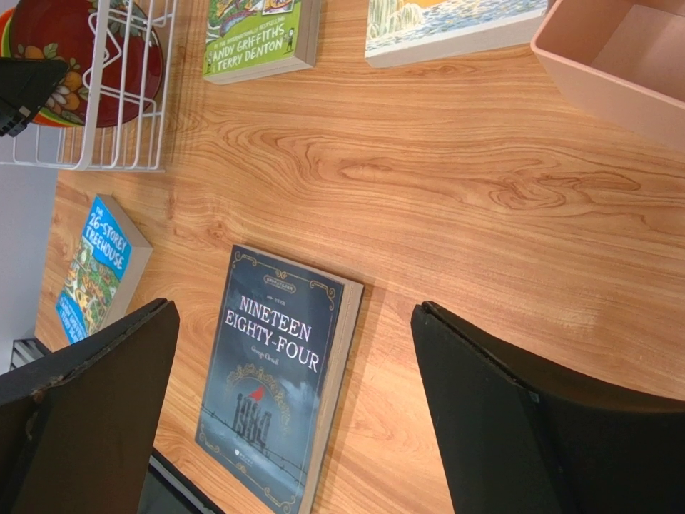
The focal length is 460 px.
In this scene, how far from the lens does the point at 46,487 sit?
69 millimetres

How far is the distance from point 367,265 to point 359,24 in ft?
0.662

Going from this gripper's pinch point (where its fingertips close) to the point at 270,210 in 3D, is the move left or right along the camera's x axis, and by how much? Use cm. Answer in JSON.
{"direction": "left", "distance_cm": 5.3}

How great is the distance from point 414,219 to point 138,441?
27.4 centimetres

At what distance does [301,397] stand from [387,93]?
0.255 meters

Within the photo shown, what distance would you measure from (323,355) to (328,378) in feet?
0.062

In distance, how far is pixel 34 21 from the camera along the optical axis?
43.0 centimetres

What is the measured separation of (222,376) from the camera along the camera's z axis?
1.440ft

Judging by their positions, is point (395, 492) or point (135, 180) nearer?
point (395, 492)

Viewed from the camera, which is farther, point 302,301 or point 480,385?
point 302,301

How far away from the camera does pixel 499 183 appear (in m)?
0.320

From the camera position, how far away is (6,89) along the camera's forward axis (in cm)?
40.8

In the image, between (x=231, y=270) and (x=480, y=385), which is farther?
(x=231, y=270)

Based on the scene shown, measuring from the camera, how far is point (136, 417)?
0.358 ft

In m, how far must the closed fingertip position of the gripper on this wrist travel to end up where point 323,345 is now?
0.223

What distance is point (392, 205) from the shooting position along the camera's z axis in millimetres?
363

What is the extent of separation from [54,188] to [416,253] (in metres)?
0.701

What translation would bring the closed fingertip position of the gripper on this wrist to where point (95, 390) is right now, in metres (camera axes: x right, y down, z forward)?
(-0.033, 0.010, -0.062)

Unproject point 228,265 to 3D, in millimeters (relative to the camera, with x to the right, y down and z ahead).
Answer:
(-111, 9, 440)

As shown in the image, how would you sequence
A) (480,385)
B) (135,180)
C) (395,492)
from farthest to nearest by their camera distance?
1. (135,180)
2. (395,492)
3. (480,385)

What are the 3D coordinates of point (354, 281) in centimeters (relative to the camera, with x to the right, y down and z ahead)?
(0.9, 2.0, 38.0)

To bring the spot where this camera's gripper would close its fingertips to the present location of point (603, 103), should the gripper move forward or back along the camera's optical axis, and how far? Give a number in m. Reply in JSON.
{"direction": "forward", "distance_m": 0.103}

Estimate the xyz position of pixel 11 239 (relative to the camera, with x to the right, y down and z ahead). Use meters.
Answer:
(-0.559, -0.030, 0.716)

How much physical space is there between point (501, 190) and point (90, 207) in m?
0.520

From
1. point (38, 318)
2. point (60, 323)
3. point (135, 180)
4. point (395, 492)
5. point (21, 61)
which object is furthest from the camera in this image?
point (38, 318)

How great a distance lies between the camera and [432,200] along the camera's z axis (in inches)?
13.61

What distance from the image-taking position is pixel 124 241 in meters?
0.533
